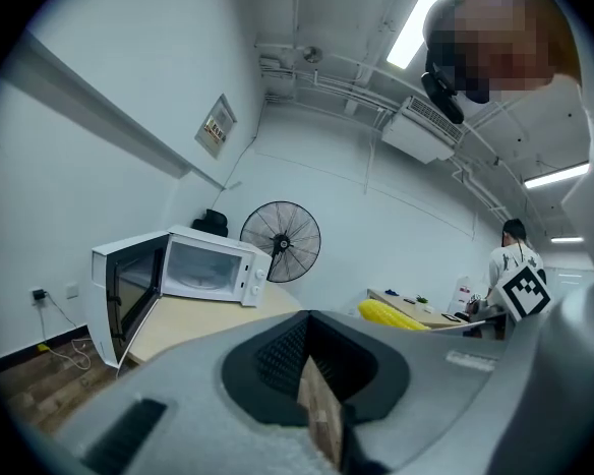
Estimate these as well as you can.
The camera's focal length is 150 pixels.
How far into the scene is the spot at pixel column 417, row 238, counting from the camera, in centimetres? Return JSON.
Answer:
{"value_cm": 196.5}
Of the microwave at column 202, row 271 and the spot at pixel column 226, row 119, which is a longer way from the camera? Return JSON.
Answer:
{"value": "spot at pixel column 226, row 119"}
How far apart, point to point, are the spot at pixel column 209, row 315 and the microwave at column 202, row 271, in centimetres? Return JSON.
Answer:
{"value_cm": 32.0}
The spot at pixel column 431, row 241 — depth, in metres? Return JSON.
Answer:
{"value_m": 1.966}
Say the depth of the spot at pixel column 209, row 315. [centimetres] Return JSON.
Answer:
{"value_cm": 49.0}
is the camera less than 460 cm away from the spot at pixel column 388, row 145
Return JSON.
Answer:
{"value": true}
